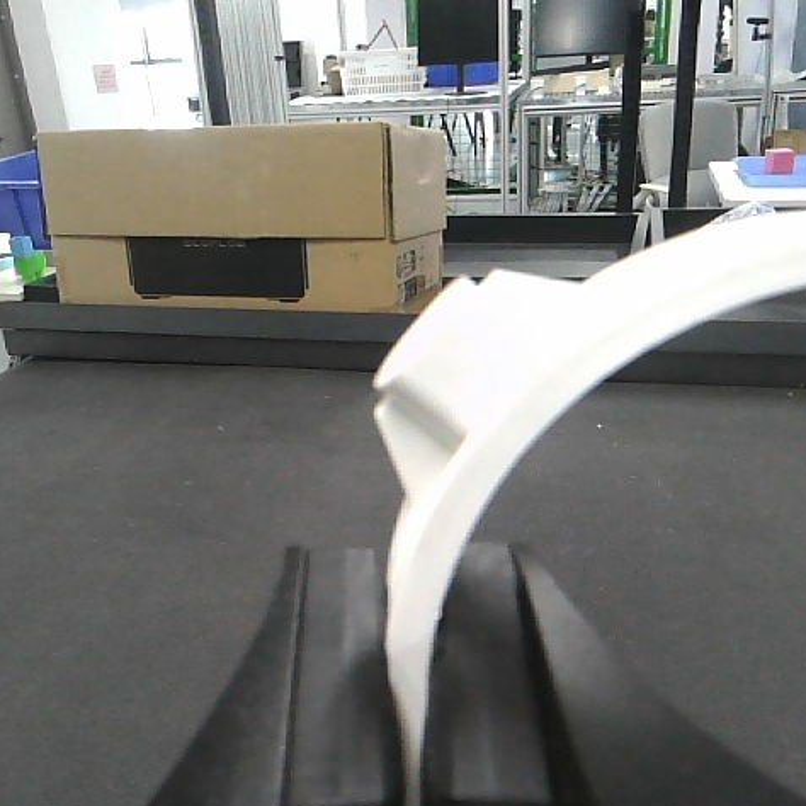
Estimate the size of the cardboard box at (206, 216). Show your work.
Real size ~ 50.3 cm
Opposite edges: (48, 216), (444, 216)
Size in pixels = 444 - 48 = 396 px
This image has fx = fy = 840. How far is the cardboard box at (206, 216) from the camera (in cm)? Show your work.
Depth = focal length * real size / size in pixels = 840 * 50.3 / 396 = 106.7 cm
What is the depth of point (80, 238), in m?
1.067
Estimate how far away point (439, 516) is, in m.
0.087
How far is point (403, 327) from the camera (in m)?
0.966
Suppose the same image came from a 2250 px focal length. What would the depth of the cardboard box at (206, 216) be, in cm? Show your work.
Depth = focal length * real size / size in pixels = 2250 * 50.3 / 396 = 285.8 cm
